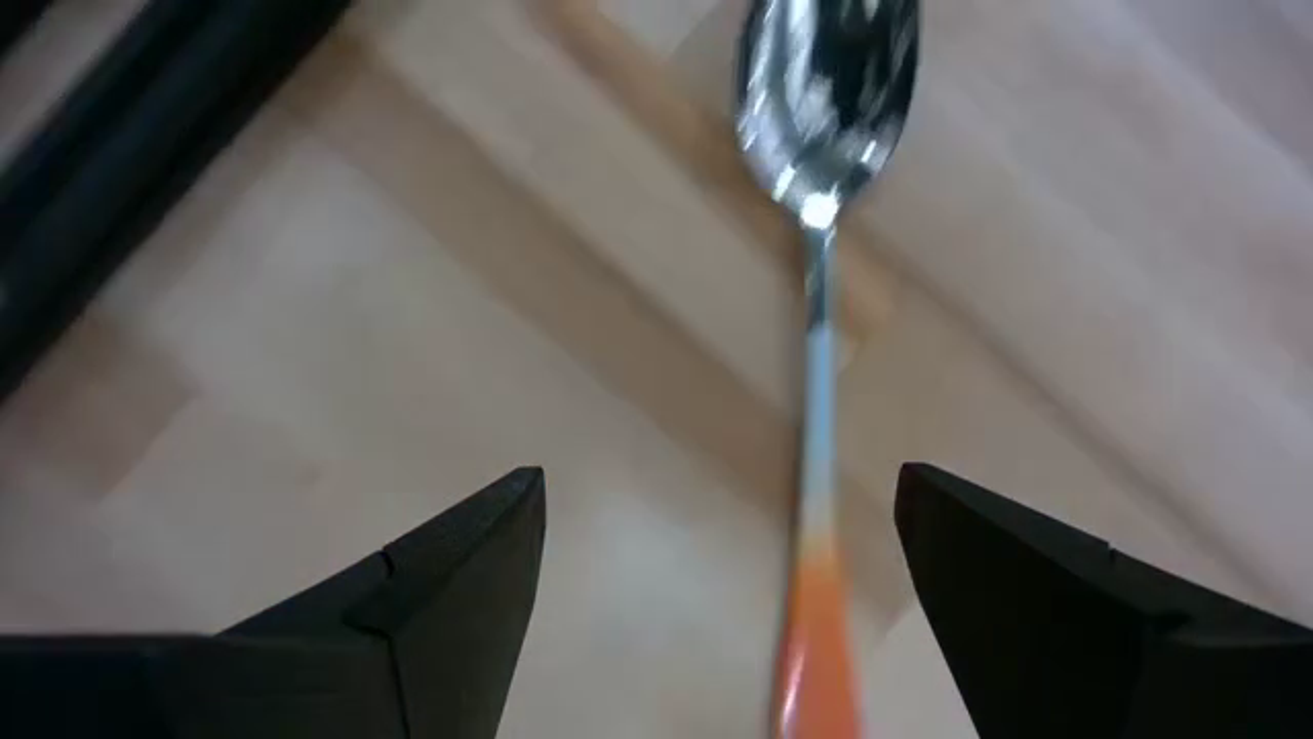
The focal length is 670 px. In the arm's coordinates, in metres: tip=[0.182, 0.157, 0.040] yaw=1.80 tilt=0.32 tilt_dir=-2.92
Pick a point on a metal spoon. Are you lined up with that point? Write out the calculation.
Metal spoon: at (827, 54)
Where the gripper would land: (703, 447)
Offset right in the image ~ 0.028 m
Offset up in the image ~ 0.093 m
Image right, in the arm's axes = (cos(yaw), sin(yaw)) = (cos(1.80), sin(1.80)) = (-0.227, 0.974)
Image up, in the arm's axes = (-sin(yaw), cos(yaw)) = (-0.974, -0.227)
Move = offset right * image right + offset up * image up = 0.028 * (-0.227, 0.974) + 0.093 * (-0.974, -0.227) = (-0.097, 0.006) m
Goal = tip + move = (0.182, 0.157) + (-0.097, 0.006) = (0.085, 0.163) m
Distance to move = sqrt((-0.097)**2 + 0.006**2) = 0.097 m
Lined up (within 0.02 m)? 0.097 >= 0.02, so no
